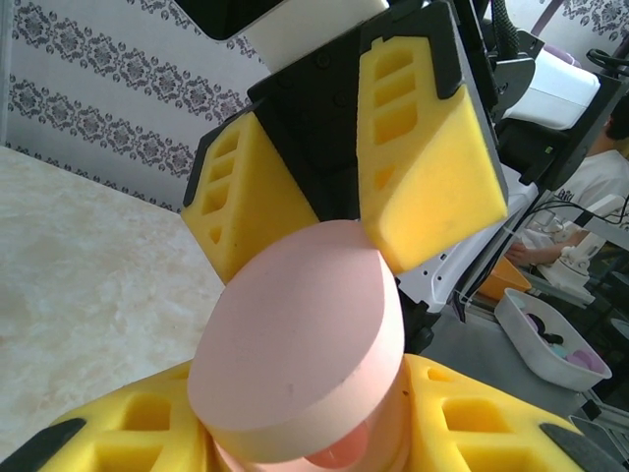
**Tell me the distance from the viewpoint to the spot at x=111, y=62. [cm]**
roughly 68.9 centimeters

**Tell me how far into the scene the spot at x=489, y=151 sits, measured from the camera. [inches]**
roughly 3.6 inches

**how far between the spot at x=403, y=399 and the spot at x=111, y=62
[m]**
roughly 0.799 meters

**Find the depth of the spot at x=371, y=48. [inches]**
roughly 4.3 inches

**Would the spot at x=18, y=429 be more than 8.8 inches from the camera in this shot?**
yes

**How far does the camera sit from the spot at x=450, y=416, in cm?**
roughly 7.1 centimeters

